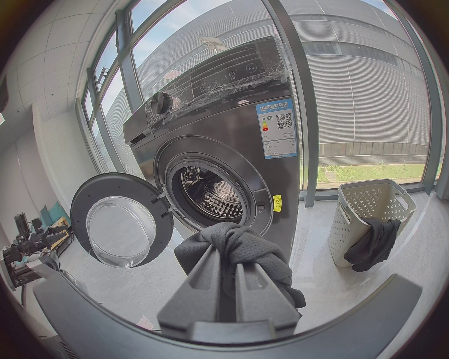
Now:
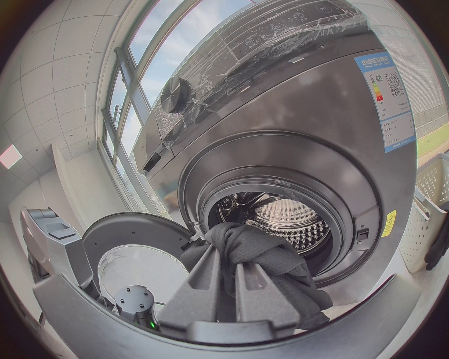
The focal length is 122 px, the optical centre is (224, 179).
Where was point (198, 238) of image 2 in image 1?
[164, 196]
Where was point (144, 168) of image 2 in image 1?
[131, 141]
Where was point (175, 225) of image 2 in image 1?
[149, 185]
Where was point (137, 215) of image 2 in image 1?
[121, 174]
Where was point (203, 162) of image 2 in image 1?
[171, 145]
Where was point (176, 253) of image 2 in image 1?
[147, 205]
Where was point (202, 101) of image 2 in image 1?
[174, 113]
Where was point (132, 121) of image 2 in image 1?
[116, 84]
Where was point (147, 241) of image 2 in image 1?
[128, 194]
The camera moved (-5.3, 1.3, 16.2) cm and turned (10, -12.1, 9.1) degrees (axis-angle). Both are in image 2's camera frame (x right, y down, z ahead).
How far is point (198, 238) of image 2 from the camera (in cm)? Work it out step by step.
Same point in image 1: (164, 196)
Lens distortion: too large to triangulate
Depth by eye ≈ 35.2 cm
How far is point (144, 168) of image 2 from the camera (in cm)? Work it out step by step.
Same point in image 1: (131, 141)
Lens distortion: too large to triangulate
Depth by eye ≈ 32.2 cm
